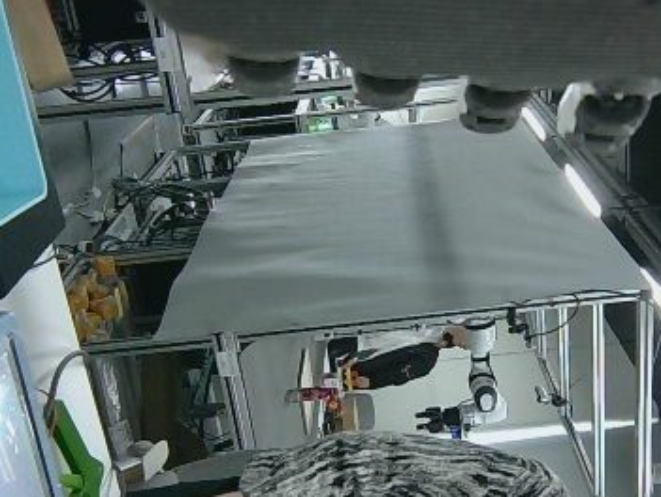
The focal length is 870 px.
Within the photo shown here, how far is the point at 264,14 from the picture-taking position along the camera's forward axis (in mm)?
103

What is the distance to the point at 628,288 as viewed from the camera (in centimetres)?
240.6

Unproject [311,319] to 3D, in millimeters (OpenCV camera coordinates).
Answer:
(-53, 204, 2511)

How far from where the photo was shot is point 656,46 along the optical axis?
0.333ft

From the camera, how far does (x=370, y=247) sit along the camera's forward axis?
2978 mm

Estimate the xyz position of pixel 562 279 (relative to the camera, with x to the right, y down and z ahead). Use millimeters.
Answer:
(682, 91, 2516)

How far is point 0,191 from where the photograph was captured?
74.7cm

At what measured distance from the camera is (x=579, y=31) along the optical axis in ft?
0.330

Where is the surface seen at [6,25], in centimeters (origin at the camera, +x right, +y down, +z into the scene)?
(-25.4, -17.5, 72.3)

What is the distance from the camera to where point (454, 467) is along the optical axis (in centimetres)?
171.4

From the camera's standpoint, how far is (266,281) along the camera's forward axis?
280.5cm

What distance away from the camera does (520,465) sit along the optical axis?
1.758 meters
